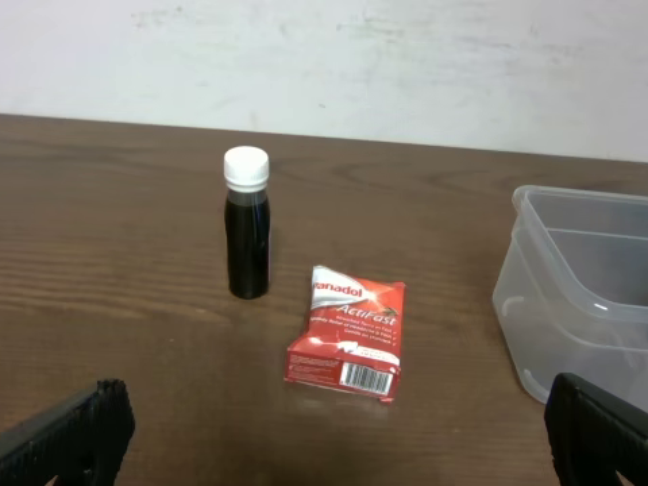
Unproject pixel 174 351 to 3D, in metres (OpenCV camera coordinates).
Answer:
(-0.100, 0.073, 0.293)

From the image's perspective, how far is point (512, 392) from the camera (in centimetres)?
29.5

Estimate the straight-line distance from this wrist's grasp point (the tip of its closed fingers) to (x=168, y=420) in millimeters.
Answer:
196

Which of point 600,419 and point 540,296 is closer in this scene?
point 600,419

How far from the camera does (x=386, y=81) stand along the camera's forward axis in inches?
21.16

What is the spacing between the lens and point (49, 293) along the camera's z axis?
32.2 cm

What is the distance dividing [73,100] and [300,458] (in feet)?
1.667

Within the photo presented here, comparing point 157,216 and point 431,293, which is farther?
point 157,216

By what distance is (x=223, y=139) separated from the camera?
549mm

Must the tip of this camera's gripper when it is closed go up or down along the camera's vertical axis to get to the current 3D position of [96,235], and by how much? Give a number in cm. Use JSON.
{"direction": "up", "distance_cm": 4.0}

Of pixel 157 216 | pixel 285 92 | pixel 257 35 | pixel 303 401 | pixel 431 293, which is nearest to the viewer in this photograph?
pixel 303 401

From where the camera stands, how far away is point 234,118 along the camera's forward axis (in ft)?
1.829

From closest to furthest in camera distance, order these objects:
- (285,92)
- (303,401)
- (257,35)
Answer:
(303,401)
(257,35)
(285,92)

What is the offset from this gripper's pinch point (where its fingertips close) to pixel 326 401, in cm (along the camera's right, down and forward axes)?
(0.1, 6.6, 18.0)

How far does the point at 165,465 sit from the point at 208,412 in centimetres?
3.6

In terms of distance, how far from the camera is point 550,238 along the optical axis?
27.0 centimetres

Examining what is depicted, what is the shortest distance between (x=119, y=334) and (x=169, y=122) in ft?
1.115

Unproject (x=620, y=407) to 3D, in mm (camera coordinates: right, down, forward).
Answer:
(51, 28, 74)

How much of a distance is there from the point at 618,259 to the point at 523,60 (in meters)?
0.297

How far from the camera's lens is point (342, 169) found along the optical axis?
0.520m

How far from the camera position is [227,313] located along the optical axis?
32.4 cm

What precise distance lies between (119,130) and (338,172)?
10.94 inches

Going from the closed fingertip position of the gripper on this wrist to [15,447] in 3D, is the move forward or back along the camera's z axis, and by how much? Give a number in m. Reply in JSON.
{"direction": "back", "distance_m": 0.031}

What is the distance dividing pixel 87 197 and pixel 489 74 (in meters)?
0.477

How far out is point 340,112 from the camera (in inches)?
22.02

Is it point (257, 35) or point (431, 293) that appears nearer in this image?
point (431, 293)

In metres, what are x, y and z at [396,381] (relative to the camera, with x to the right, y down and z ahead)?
(0.044, 0.085, 0.269)
